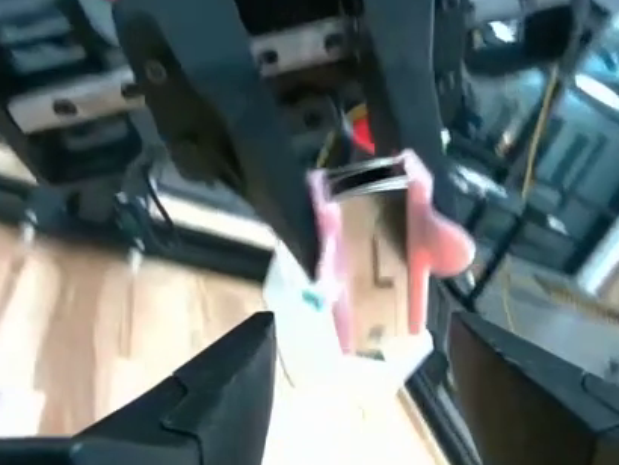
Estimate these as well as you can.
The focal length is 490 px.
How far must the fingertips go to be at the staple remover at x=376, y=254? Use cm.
2.3

